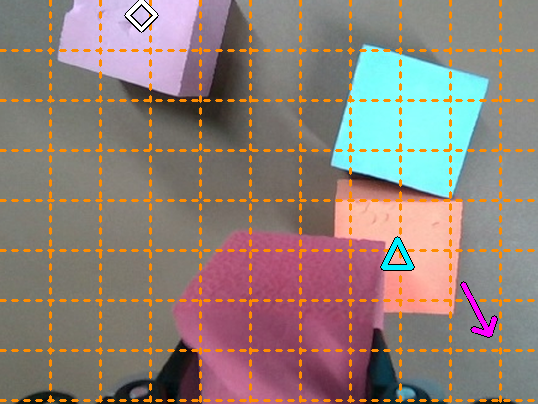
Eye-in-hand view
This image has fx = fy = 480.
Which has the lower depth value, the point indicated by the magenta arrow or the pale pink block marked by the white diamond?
the pale pink block marked by the white diamond
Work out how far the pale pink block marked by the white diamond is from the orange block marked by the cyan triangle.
168 mm
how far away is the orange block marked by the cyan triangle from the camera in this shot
235 mm
